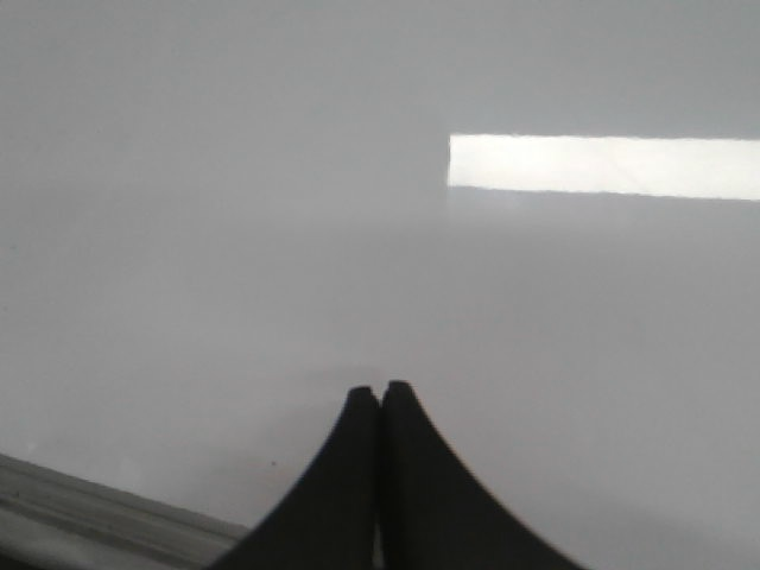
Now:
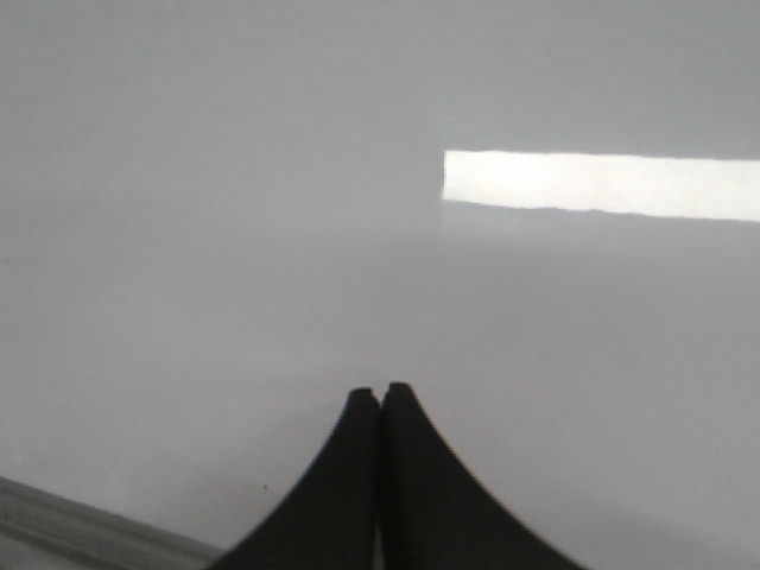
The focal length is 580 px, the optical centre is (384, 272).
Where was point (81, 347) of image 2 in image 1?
[88, 328]
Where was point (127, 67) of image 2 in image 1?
[128, 45]
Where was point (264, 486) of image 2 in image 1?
[273, 464]
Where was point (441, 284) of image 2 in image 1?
[447, 263]
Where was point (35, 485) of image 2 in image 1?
[45, 464]
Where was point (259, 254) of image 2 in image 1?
[265, 234]
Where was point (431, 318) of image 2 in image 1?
[438, 298]
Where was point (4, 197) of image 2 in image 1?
[7, 178]
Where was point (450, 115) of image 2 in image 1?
[456, 93]
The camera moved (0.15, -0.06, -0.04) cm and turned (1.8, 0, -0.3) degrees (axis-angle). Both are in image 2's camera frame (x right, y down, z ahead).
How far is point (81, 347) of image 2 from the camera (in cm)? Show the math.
Same point in image 1: (88, 328)
Lens distortion: small
Corrected for the turn = (88, 328) rotated by (-1.8, 0, 0.3) degrees = (87, 345)
Disparity in x = 87 - 81 = 6 px, too small to triangulate
Depth ≈ 15.9 cm
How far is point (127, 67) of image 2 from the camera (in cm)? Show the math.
Same point in image 1: (128, 45)
Lens distortion: small
Corrected for the turn = (128, 45) rotated by (-1.8, 0, 0.3) degrees = (132, 64)
Disparity in x = 132 - 127 = 5 px, too small to triangulate
Depth ≈ 18.0 cm
